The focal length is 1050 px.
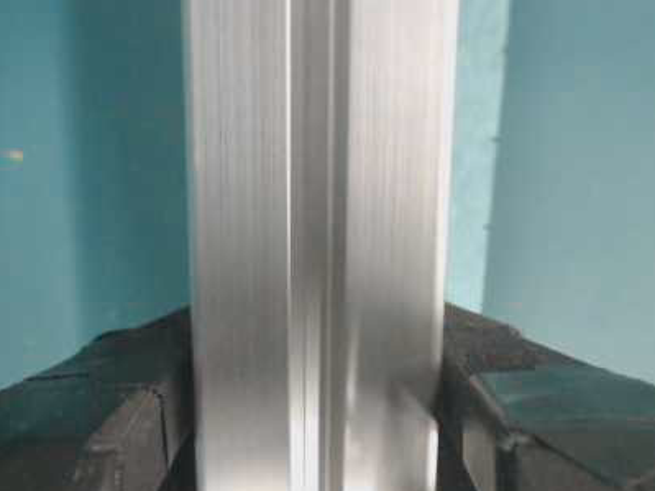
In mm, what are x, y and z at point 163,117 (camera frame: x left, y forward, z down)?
(34, 220, -27)

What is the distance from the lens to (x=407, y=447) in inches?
4.84

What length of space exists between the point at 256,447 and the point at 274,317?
1.6 centimetres

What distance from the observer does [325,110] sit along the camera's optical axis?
11.9 cm

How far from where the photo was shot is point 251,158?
11.6cm

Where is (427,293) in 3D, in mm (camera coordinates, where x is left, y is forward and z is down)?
(-12, 120, 5)

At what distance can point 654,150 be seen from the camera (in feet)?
0.74

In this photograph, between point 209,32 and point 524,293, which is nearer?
point 209,32

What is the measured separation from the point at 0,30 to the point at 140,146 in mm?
37

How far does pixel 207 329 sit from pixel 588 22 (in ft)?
0.44

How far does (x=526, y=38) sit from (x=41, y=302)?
11.9cm

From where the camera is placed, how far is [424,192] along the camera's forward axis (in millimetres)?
118

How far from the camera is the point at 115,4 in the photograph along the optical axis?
21.4cm

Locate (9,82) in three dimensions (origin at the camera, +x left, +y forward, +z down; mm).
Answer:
(66, 217, -34)

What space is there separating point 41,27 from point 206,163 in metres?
0.11

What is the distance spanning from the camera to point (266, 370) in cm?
12.0

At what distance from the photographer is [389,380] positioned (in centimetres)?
12.1

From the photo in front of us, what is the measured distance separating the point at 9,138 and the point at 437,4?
0.431ft

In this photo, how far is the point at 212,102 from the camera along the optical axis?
11.5 centimetres

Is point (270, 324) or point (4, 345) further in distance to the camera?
point (4, 345)
